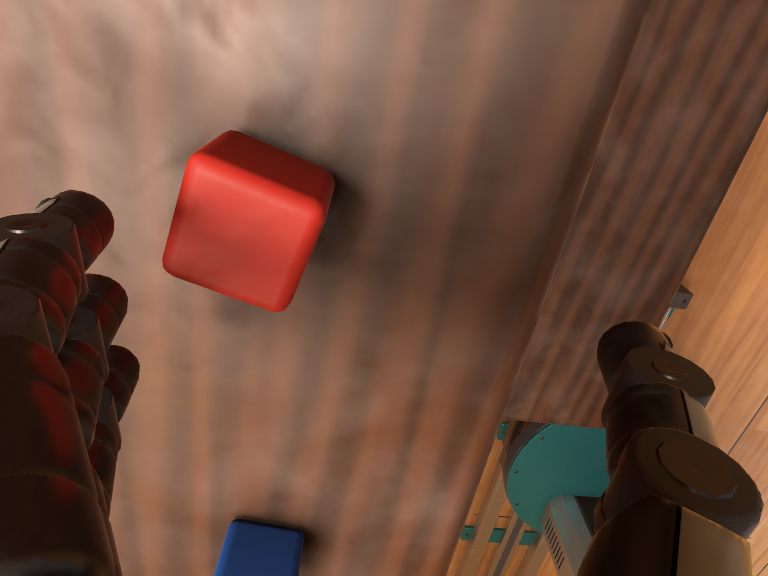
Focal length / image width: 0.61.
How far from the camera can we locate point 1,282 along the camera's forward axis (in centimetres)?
7.5

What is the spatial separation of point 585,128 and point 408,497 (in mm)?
192

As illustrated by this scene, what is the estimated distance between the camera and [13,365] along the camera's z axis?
0.194 feet

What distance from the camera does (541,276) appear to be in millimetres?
188

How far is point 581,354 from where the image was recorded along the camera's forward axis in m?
0.565

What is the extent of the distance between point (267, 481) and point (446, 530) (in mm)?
101

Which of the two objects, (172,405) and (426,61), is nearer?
(426,61)

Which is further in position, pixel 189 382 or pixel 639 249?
pixel 639 249

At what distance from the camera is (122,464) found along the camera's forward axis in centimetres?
23.3

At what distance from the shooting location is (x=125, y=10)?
0.142 m

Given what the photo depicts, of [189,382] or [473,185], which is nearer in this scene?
[473,185]

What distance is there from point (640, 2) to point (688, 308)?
1.166 metres

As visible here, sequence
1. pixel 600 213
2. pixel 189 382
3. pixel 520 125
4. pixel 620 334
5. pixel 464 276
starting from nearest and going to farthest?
pixel 620 334, pixel 520 125, pixel 464 276, pixel 189 382, pixel 600 213

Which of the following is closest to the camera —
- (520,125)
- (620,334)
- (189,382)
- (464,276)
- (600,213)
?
(620,334)

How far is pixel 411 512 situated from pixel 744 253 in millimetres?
1128

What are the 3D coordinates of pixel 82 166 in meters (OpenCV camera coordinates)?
(-0.103, -0.042, 0.164)

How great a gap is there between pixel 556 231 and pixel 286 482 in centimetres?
17.6

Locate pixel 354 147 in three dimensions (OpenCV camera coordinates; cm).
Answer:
(-1.0, -4.8, 16.2)

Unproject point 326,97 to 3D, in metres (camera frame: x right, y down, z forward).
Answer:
(-0.019, -0.062, 0.154)

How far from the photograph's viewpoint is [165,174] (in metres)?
0.166

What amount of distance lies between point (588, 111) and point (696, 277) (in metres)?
1.117

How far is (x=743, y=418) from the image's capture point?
4.212 feet

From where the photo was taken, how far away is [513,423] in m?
1.163
